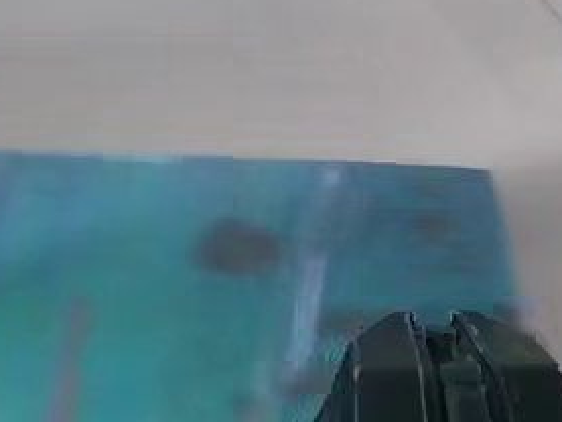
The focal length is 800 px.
distance from camera to the spot at pixel column 163, row 410	0.10 m.
depth reading for the cover at column 21, row 388	0.10 m.
camera depth of the spot at pixel column 143, row 283	0.12 m.
closer one (the spot at pixel column 191, row 392, the spot at pixel column 481, row 35)	The spot at pixel column 191, row 392.
the spot at pixel column 311, row 262 vs the spot at pixel column 526, row 9 nearer camera	The spot at pixel column 311, row 262.
Euclidean the cover at column 21, row 388–the spot at pixel column 191, row 392	0.02 m.
distance camera to the spot at pixel column 67, row 394	0.10 m.
